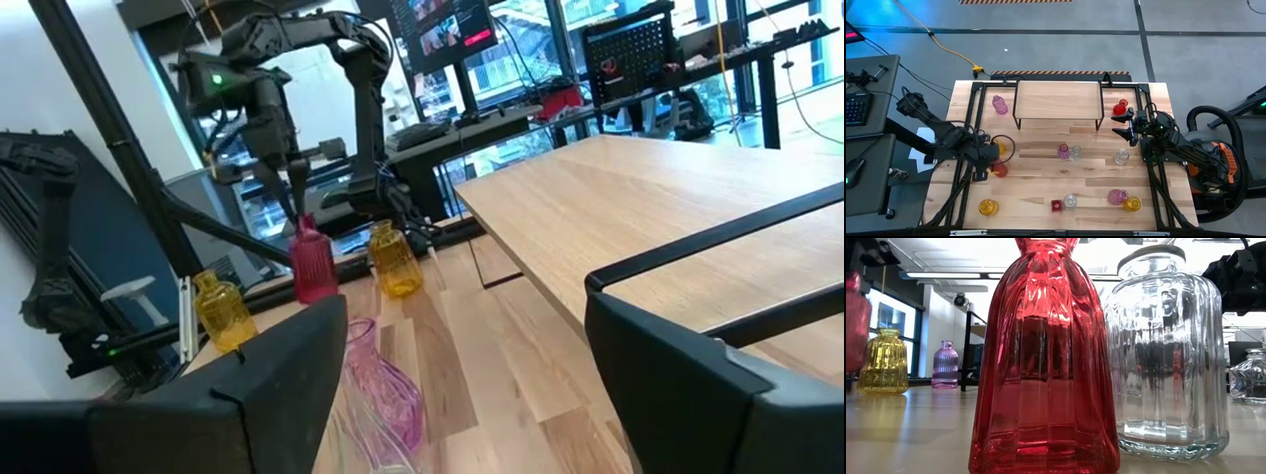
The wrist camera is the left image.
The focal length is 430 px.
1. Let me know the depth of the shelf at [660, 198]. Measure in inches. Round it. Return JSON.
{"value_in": 11}
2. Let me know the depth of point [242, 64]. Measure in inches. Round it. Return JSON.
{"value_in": 21}
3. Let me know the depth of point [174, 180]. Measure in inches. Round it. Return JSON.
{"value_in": 66}
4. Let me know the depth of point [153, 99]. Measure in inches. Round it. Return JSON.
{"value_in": 121}
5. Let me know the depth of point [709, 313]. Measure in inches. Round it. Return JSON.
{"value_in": 6}
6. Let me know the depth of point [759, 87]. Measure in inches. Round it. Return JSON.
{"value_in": 113}
